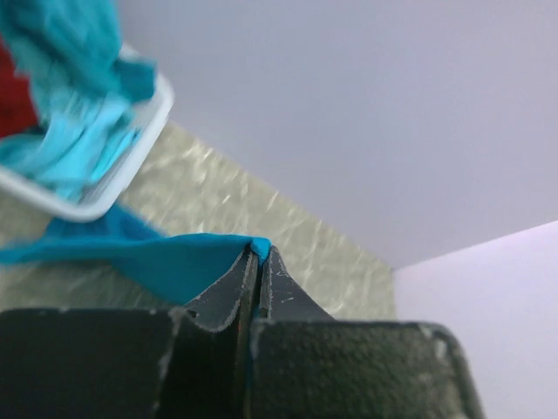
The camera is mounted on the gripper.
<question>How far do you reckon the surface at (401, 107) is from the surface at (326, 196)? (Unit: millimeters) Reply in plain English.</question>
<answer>The vector from the surface at (401, 107) to the surface at (326, 196) has a length of 268 mm.</answer>
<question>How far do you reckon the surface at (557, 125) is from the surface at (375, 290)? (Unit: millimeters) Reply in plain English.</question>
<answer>The vector from the surface at (557, 125) to the surface at (375, 290) has a length of 537 mm.</answer>
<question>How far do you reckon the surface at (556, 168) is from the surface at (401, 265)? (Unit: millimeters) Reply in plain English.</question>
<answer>The vector from the surface at (556, 168) to the surface at (401, 265) has a length of 469 mm.</answer>
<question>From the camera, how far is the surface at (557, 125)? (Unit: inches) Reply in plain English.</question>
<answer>The camera sees the surface at (557, 125) at a depth of 22.5 in.</answer>
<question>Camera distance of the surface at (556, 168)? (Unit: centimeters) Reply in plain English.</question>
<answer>The distance from the camera to the surface at (556, 168) is 65.5 cm.</answer>
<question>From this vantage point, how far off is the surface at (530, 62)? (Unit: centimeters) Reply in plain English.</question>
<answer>From the lens, the surface at (530, 62) is about 48.7 cm away.</answer>
